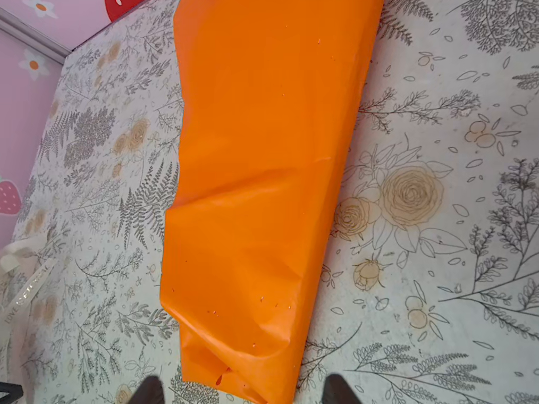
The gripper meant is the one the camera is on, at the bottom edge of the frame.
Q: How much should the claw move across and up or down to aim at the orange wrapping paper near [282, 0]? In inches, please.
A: Right: 1.5 in, up: 3.4 in.
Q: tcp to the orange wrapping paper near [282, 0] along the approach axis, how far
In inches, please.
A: Approx. 10.9 in.
